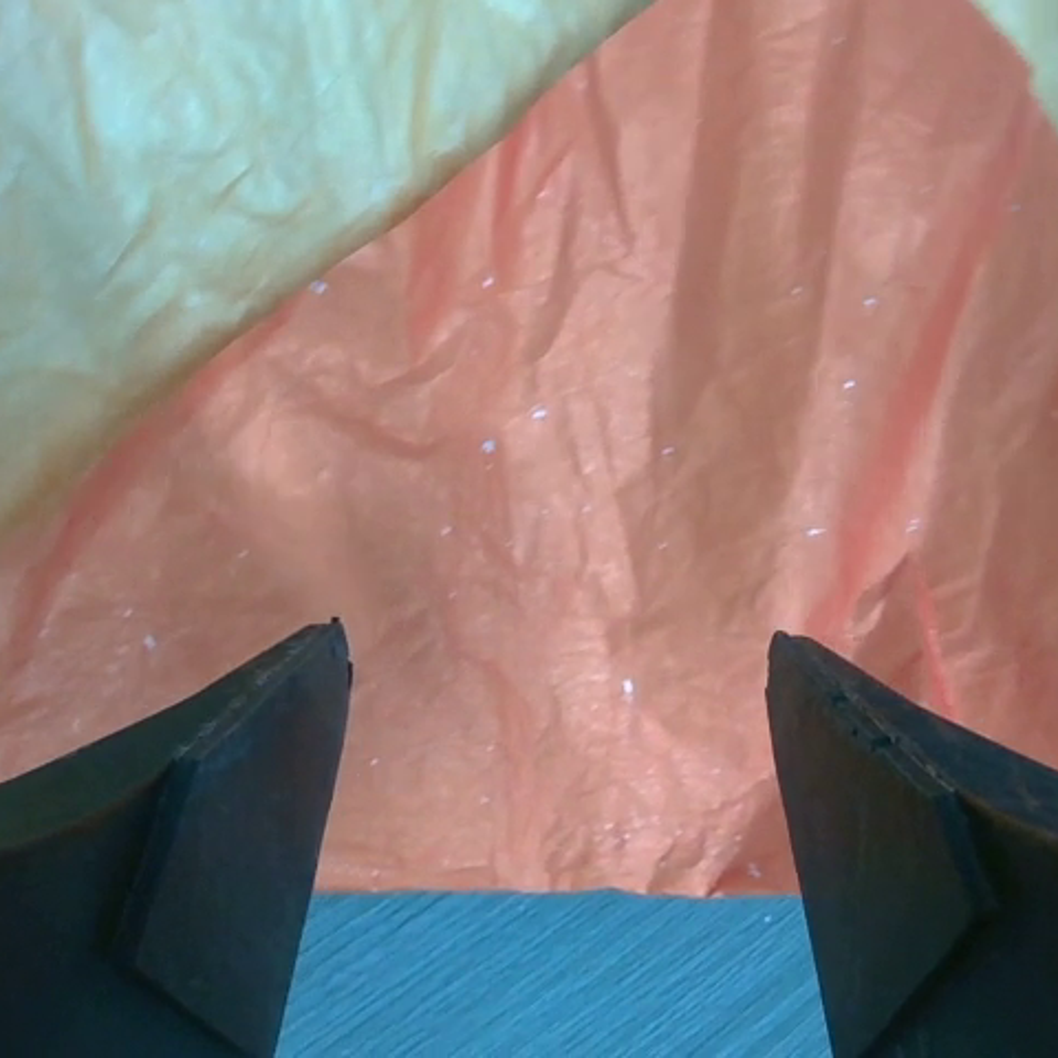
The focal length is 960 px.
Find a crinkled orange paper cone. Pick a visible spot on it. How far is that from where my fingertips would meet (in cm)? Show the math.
Where the fingertips would meet: pixel (550, 648), depth: about 14.9 cm
Crinkled orange paper cone: pixel (768, 369), depth: about 24.8 cm
Ahead = object depth - fingertip depth = 24.8 - 14.9 = 9.9 cm
Right of the fingertips: about 5.5 cm
Down from the fingertips: about -6.0 cm
Straight-line distance = sqrt(ahead^2 + right^2 + down^2) = sqrt(9.9^2 + 5.5^2 + (-6.0)^2) = 12.8 cm
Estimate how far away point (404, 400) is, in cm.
20.9
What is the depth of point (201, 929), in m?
0.091
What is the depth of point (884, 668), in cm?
26.0
